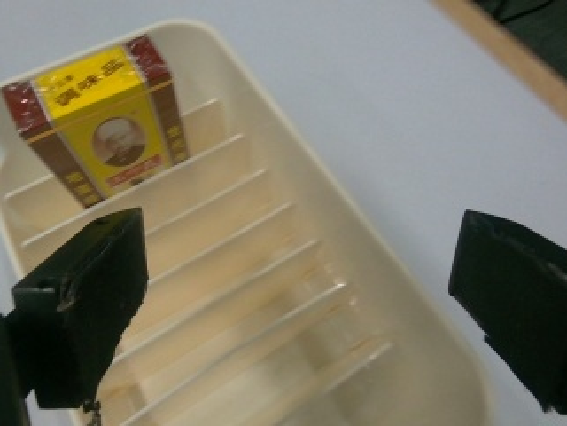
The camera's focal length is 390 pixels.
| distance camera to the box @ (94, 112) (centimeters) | 14.3 |
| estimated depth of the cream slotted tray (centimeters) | 18.9 |
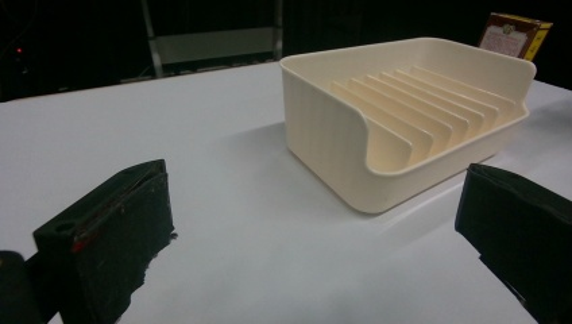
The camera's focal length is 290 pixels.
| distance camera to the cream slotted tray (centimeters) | 26.8 |
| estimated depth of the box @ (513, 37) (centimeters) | 34.2 |
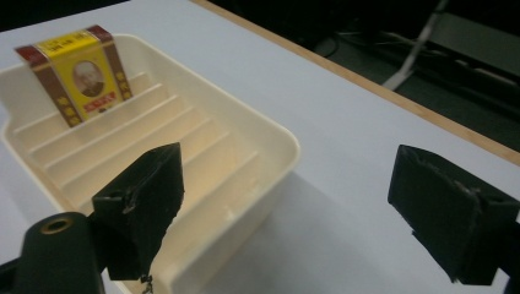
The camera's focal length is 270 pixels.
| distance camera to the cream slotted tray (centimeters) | 23.9 |
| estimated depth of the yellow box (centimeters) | 19.4 |
